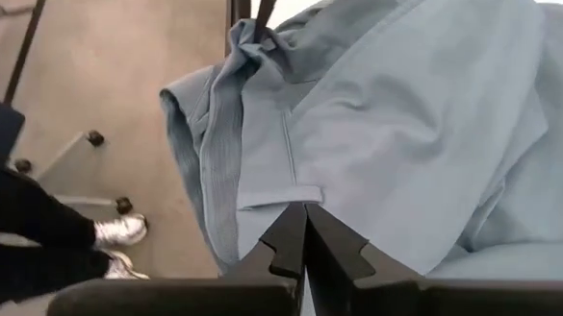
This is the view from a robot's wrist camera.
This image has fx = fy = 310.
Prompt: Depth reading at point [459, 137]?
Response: Around 22.0 centimeters.

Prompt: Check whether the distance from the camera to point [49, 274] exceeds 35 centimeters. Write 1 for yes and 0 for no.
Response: 1

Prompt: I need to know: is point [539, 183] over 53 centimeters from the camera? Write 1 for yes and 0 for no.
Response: 0

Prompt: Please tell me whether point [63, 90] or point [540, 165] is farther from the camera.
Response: Point [63, 90] is deeper.

